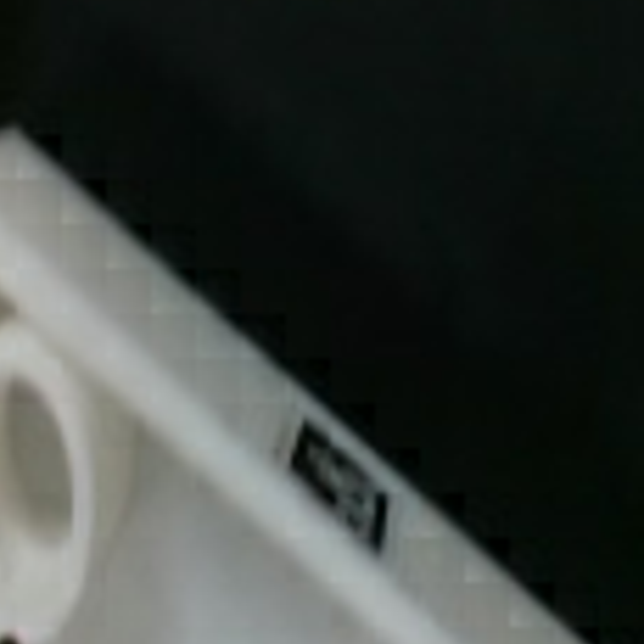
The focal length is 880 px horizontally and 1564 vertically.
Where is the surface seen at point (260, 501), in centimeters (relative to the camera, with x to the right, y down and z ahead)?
(-1.1, 1.9, 16.4)

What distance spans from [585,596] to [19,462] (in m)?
0.121

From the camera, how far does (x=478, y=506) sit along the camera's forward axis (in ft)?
0.618

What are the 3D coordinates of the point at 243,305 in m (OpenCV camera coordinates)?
(-0.017, -0.002, 0.190)

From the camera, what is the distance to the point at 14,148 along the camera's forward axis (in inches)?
7.40

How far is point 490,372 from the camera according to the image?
0.185 metres

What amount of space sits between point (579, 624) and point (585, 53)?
0.222 feet

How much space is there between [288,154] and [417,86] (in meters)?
0.028

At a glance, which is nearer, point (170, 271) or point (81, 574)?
point (81, 574)

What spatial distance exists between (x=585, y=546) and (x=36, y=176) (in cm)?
12.3

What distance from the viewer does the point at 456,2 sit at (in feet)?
0.580

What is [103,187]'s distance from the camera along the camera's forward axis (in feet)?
0.628

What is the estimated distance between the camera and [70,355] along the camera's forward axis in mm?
168

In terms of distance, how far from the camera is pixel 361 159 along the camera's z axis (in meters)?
0.183

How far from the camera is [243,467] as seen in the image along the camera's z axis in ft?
0.537

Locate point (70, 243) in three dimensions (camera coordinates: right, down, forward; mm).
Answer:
(-50, -9, 176)

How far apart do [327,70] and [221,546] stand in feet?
0.205

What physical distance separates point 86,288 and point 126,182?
0.99 inches

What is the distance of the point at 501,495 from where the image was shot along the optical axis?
0.187 meters
